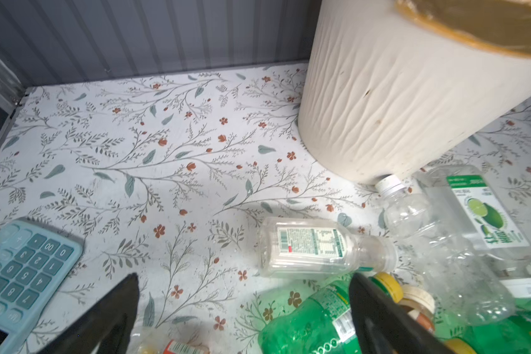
### Are the robot's fingers to the left of the light-blue calculator at pixel [6, 280]?
No

### Given that the green bottle at pixel [309, 323] won't move, must the light-blue calculator at pixel [6, 280] go left or right to reach it?
right

### Would advancing the gripper 15 centimeters along its pointing direction carry the fingertips beyond the point level with the light-blue calculator at pixel [6, 280]?
Yes

### To increase the distance from the green bottle at pixel [309, 323], which vertical direction in the image should the gripper take?
up

### Suppose the gripper extends 8 centimeters forward. Do the fingertips end up short of the point level with the green bottle at pixel [309, 323]?
No

